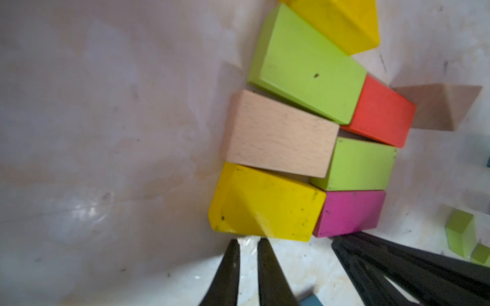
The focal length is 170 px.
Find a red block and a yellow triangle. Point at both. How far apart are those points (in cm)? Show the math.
Red block: pixel (382, 114), depth ≈ 10.6 cm
Yellow triangle: pixel (339, 21), depth ≈ 6.9 cm
Difference across the image ≈ 5.4 cm
Depth difference = 10.6 − 6.9 = 3.7 cm
Total distance = √(difference across the image² + depth difference²) = √(5.4² + 3.7²) = 6.5 cm
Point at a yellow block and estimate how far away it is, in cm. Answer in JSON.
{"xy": [265, 208], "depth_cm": 8.6}
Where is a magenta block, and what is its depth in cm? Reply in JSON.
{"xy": [350, 211], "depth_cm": 11.2}
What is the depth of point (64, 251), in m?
0.068
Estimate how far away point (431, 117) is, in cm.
11.6
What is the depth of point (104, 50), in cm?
6.1
